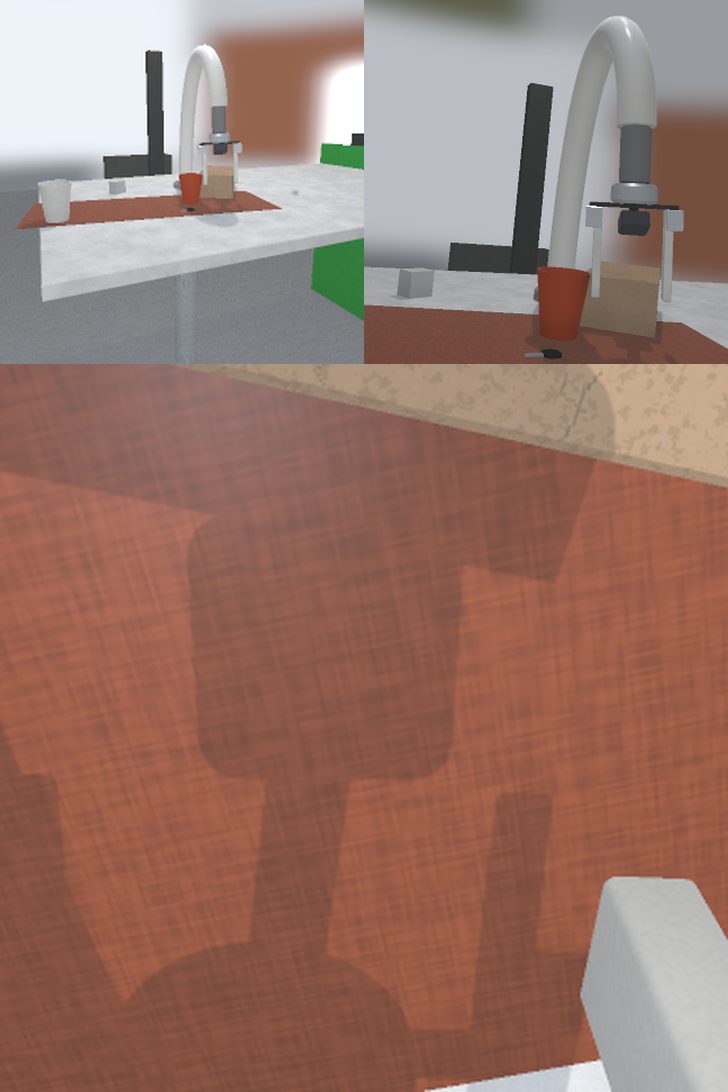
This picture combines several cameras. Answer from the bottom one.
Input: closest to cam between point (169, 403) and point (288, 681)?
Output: point (169, 403)
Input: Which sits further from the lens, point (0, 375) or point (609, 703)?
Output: point (609, 703)
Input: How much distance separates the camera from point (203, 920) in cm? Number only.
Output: 17.8
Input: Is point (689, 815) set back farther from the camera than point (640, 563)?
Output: yes
